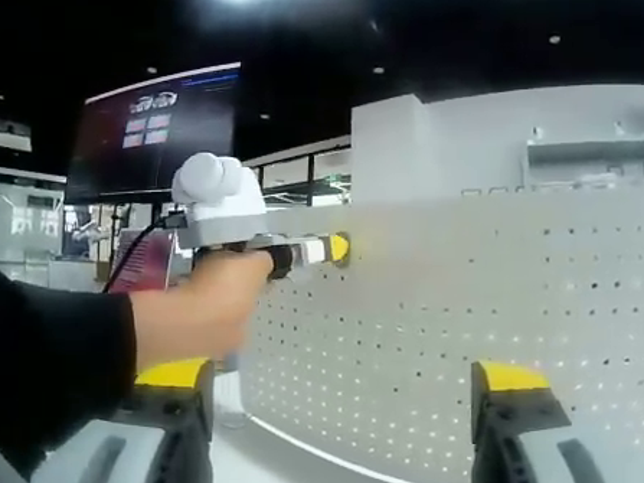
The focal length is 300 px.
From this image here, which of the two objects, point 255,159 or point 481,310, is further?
point 255,159

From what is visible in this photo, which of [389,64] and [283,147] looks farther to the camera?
[283,147]

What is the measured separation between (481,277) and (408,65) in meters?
2.714

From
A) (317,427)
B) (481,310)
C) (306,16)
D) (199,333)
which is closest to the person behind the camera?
(199,333)

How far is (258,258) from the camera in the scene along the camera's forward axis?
241 millimetres

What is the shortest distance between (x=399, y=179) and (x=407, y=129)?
51.4 cm

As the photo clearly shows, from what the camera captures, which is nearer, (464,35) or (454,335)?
(454,335)

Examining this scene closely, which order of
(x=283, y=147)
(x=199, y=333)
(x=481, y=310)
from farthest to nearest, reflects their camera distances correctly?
(x=283, y=147)
(x=481, y=310)
(x=199, y=333)

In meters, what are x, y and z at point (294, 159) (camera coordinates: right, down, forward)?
(-0.417, -1.230, 4.448)

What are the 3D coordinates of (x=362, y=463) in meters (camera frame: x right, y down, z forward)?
(0.051, 0.311, 0.339)

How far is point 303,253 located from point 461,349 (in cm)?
18.8

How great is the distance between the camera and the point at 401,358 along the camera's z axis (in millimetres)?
315

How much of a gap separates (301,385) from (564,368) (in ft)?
1.106

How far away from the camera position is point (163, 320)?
0.172m

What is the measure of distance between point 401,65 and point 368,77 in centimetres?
37.5

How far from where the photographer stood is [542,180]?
6.568 feet

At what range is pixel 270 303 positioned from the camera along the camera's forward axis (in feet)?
1.455

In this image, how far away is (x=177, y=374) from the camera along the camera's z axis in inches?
3.73

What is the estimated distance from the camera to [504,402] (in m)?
0.071

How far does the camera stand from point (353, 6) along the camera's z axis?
1.788m

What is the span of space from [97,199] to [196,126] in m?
0.380

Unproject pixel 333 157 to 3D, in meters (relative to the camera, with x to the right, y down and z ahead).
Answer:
(0.154, -1.136, 4.034)

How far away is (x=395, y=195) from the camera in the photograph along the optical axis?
9.067 ft
